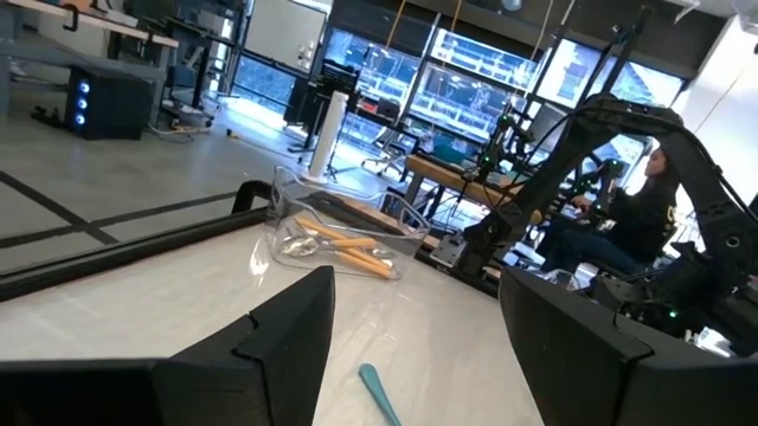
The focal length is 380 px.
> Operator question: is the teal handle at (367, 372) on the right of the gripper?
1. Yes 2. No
2.
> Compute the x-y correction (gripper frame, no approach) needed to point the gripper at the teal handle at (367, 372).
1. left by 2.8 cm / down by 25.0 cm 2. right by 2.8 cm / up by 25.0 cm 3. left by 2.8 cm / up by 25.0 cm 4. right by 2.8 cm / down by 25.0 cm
1.
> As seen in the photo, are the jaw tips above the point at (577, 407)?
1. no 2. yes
2.
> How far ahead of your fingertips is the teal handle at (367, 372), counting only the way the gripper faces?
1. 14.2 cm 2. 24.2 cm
2.
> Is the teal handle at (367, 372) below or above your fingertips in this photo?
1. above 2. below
2.
